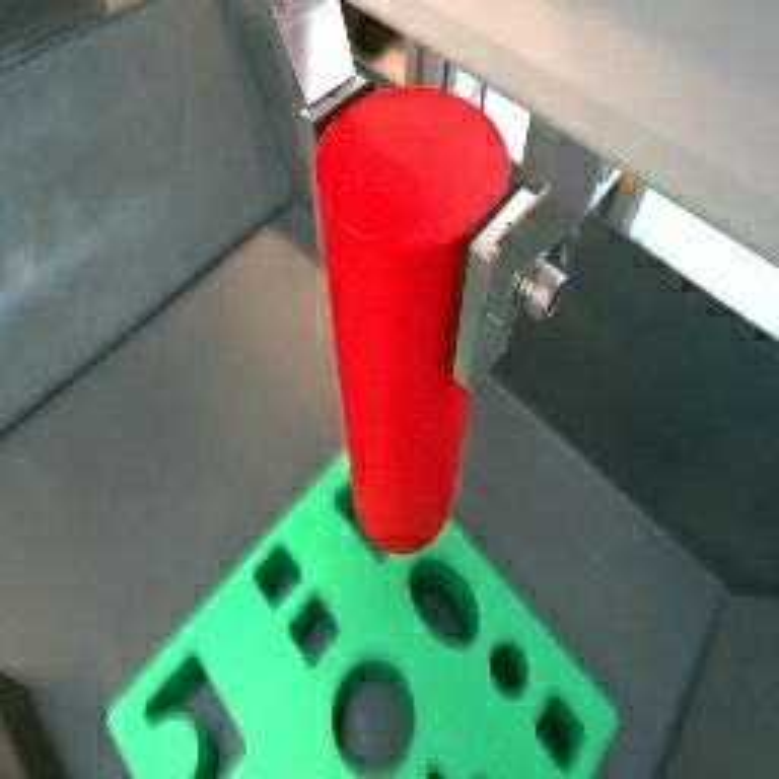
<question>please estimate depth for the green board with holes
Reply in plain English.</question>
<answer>The camera sees the green board with holes at a depth of 30.1 cm.</answer>
